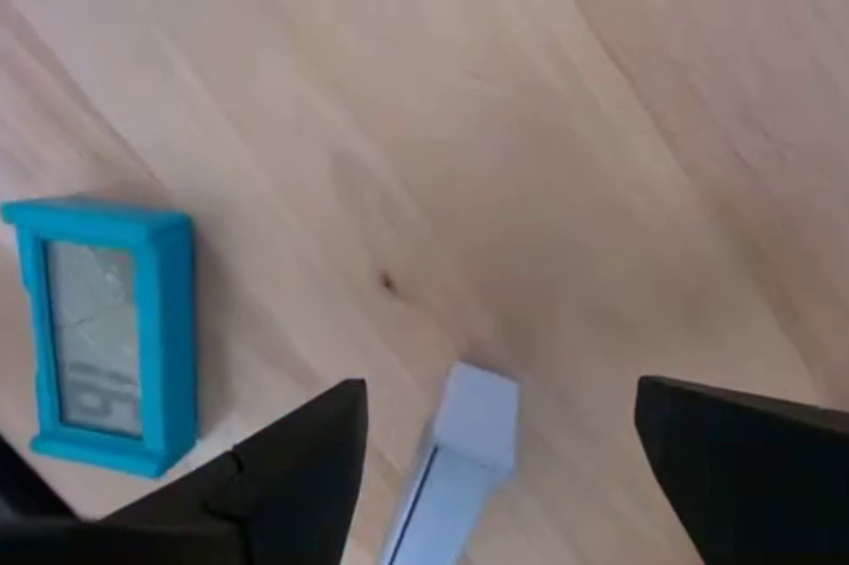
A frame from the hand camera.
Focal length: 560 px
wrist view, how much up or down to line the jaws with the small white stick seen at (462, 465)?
down 0.6 centimeters
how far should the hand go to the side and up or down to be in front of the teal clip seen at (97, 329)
left 9.3 centimeters and up 0.6 centimeters
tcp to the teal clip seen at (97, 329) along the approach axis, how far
about 2.3 centimeters
